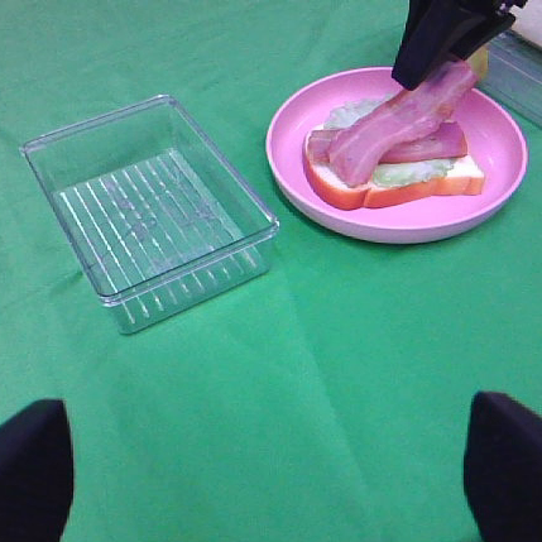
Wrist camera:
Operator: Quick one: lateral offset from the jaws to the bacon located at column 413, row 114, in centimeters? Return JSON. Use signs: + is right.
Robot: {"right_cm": 12.0}
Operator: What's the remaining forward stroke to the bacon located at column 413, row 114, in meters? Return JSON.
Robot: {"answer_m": 0.395}
